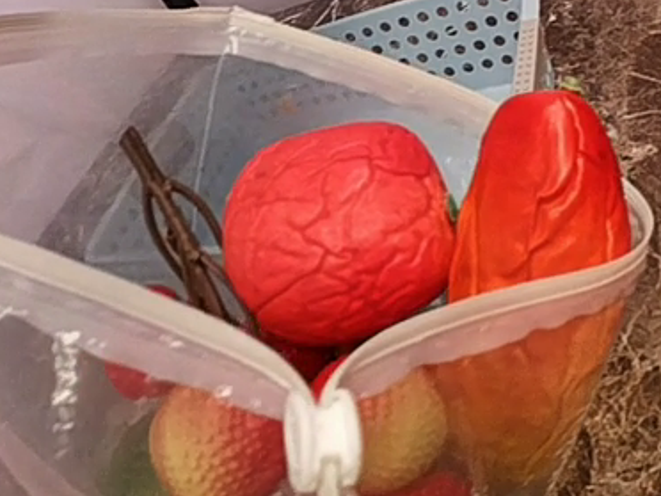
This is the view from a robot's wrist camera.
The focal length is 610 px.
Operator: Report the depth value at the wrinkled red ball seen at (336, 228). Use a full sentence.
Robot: Relative to the camera, the wrinkled red ball seen at (336, 228) sits at a depth of 14.9 centimeters.
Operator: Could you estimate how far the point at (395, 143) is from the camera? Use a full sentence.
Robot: Looking through the camera, the point at (395, 143) is about 15.8 centimeters away.
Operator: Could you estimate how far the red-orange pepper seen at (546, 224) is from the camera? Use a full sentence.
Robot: The red-orange pepper seen at (546, 224) has a depth from the camera of 12.7 centimeters.
